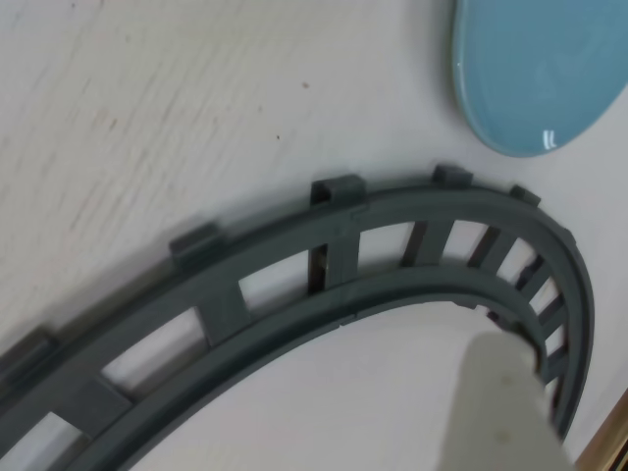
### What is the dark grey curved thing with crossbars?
Toy train track

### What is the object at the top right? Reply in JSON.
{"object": "smooth, glossy light blue item with a rounded end"}

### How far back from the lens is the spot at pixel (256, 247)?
It's roughly 7.2 cm from the lens.

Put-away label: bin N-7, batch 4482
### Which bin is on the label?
Bin N-7

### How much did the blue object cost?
Can't tell from the photo

